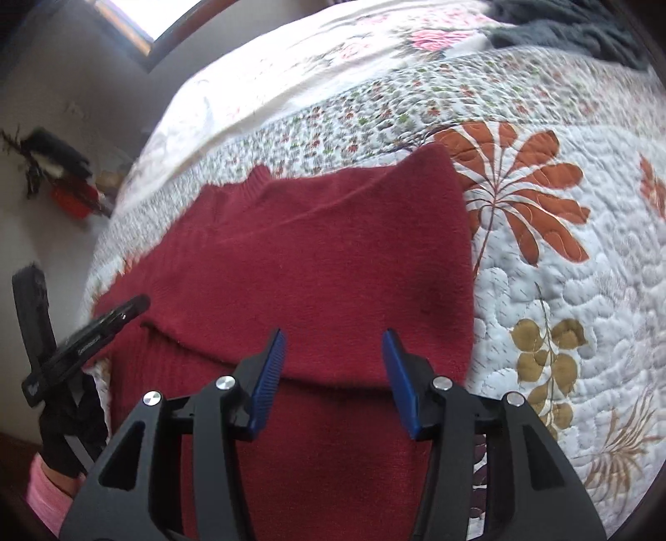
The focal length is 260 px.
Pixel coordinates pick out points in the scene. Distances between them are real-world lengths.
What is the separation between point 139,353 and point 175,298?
0.109 meters

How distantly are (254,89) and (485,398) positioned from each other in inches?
26.68

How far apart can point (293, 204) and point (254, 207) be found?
0.056 metres

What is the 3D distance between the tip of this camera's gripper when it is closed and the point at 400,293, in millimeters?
56

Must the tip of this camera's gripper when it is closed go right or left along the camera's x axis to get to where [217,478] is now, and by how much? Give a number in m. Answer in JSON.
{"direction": "left", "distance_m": 0.027}

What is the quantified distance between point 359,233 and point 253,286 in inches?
4.12

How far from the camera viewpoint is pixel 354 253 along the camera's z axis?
0.191 metres

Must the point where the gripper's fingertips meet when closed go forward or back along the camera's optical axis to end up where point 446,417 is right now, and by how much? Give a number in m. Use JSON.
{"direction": "back", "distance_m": 0.070}

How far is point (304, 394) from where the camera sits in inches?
6.56

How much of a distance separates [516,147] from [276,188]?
0.241 metres

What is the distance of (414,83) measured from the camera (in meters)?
0.234

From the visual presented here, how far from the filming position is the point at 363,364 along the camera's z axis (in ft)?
0.506

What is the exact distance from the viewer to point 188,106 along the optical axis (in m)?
0.682

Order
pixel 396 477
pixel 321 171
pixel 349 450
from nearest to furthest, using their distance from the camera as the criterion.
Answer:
pixel 396 477
pixel 349 450
pixel 321 171

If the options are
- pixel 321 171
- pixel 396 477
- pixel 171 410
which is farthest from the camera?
pixel 321 171

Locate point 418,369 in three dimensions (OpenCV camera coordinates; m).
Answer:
(0.031, 0.036, 0.086)

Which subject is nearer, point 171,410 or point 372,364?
point 171,410

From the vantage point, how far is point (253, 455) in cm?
16.2

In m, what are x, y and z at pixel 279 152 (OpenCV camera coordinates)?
(-0.074, -0.163, 0.315)

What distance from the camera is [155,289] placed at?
0.971 feet

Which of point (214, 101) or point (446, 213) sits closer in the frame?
point (446, 213)

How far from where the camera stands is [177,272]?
0.285 m

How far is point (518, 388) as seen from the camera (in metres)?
0.110

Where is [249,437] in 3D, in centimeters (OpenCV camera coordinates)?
(-2.5, 4.9, 6.2)

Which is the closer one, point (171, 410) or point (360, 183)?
point (171, 410)

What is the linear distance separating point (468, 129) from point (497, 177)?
2.44 inches

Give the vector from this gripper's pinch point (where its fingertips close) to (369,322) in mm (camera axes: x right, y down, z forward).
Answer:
(21, -4, 34)
